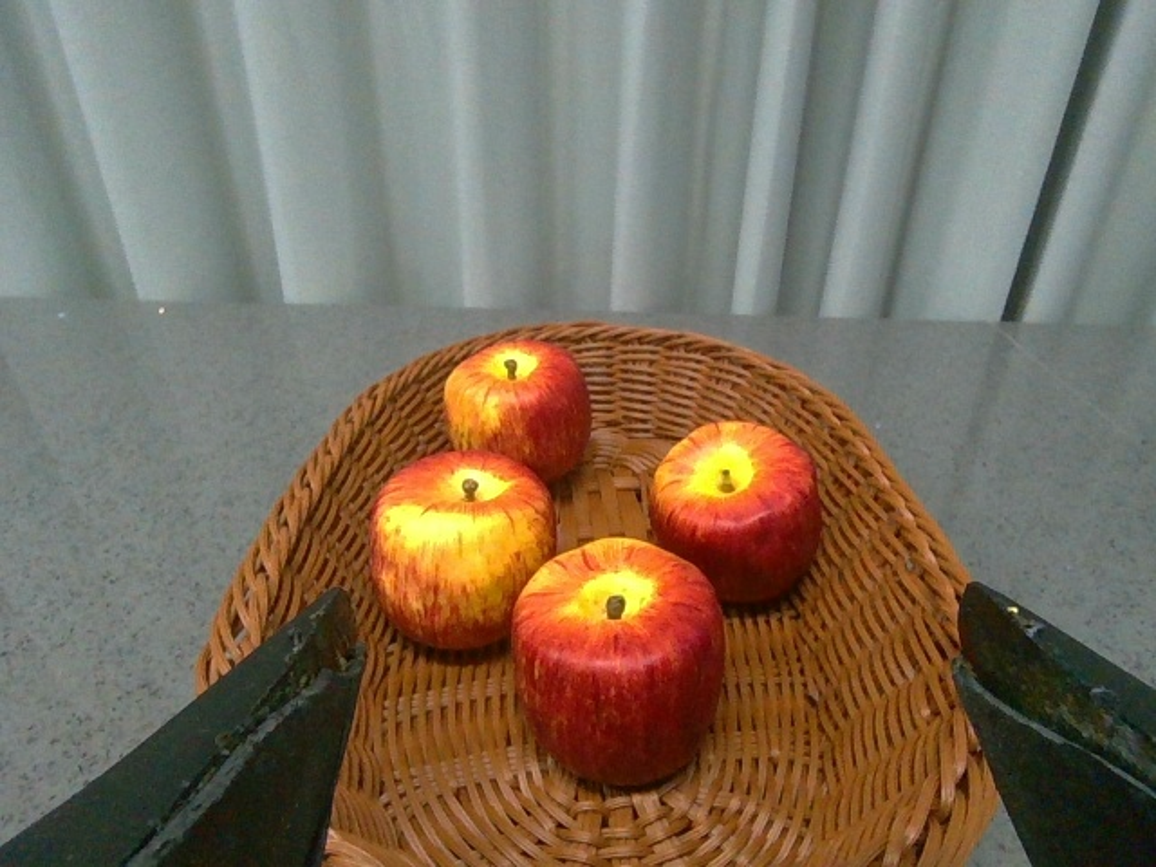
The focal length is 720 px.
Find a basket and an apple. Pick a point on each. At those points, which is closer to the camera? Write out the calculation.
Basket: pixel (840, 757), depth: about 22.8 cm
Apple: pixel (616, 633), depth: about 20.3 cm
Comparison: 20.3 < 22.8
Answer: apple
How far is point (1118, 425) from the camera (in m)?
0.467
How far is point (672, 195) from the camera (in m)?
0.611
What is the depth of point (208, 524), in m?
0.366
